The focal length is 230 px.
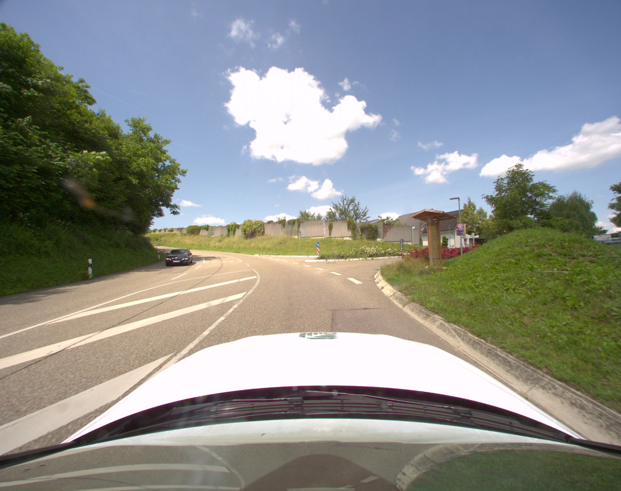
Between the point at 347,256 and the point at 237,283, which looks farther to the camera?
the point at 347,256

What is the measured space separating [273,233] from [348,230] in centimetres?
1794

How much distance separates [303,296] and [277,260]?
17905 mm

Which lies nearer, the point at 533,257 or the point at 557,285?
the point at 557,285

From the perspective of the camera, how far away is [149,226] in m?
29.1

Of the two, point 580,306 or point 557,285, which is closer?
point 580,306

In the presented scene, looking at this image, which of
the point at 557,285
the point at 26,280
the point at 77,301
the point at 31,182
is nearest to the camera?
the point at 557,285

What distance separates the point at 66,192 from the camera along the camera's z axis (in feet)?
45.0

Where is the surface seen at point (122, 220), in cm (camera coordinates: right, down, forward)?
(-2022, -244, 2447)

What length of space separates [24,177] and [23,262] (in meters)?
4.21

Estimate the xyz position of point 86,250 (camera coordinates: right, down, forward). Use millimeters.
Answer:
(-14755, 434, 15030)

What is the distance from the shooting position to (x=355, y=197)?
4420 cm

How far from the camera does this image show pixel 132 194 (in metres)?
21.9

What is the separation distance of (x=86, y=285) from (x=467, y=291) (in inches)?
595

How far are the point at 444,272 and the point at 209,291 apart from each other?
8.60m

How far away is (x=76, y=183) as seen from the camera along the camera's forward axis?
1413 cm

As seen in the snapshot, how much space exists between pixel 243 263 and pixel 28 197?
13.2 meters

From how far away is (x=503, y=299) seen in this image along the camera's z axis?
15.2 ft

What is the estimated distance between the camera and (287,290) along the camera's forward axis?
311 inches

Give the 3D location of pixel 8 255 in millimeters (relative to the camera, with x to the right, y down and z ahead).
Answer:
(-13410, 504, 10158)

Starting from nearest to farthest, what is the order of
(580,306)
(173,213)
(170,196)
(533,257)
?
(580,306) → (533,257) → (170,196) → (173,213)

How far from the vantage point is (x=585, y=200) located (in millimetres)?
58255

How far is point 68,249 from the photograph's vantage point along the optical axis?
13.4 m
